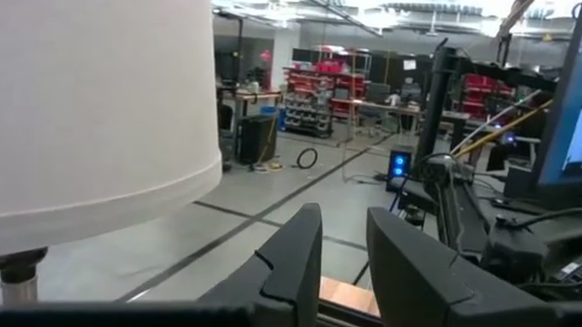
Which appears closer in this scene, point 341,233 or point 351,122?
point 341,233

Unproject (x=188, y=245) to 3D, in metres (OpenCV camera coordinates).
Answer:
(-0.712, 0.575, 2.792)

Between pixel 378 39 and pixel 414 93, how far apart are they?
3.050 feet

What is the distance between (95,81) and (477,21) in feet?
18.975

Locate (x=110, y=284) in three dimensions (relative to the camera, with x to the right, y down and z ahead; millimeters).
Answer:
(-1020, 684, 2270)

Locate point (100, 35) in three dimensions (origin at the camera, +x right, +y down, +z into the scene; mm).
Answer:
(-79, -54, 165)

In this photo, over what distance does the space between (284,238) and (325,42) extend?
574.9 cm

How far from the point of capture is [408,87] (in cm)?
550.0

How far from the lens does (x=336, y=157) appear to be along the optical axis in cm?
543.6

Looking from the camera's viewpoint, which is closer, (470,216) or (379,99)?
(470,216)

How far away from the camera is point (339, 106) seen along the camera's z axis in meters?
5.905

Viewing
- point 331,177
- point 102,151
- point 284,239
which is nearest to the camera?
point 284,239

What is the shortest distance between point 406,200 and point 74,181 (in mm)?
1065

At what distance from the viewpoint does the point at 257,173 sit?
4550 millimetres

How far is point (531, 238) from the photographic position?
467 millimetres

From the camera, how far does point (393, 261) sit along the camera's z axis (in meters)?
0.082

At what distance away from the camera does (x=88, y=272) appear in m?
2.371

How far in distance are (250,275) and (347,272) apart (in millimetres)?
2642

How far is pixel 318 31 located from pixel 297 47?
36.8 centimetres

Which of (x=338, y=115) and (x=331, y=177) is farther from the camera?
(x=338, y=115)

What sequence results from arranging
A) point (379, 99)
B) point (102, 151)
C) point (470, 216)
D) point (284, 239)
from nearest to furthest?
point (284, 239), point (102, 151), point (470, 216), point (379, 99)

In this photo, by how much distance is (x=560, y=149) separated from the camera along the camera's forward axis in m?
0.739

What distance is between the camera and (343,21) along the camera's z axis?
539.1 centimetres
